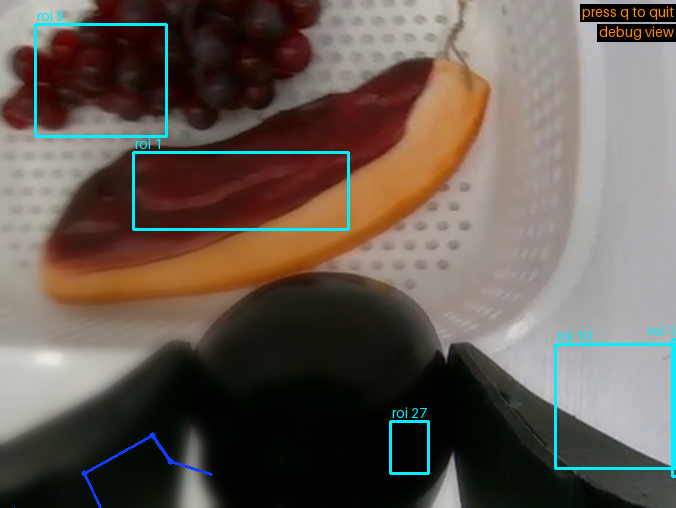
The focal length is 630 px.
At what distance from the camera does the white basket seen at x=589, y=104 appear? 0.262 m
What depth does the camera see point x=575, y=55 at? 0.269 m
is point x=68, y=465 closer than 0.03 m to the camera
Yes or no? no
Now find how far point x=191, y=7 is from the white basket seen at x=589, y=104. 0.189 m
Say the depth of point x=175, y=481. 0.123 m
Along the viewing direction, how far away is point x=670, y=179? 0.338 m
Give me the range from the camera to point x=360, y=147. 0.323 m
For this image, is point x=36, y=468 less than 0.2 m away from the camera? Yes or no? yes
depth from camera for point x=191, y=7 0.305 m
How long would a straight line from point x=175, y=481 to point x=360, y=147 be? 0.228 m
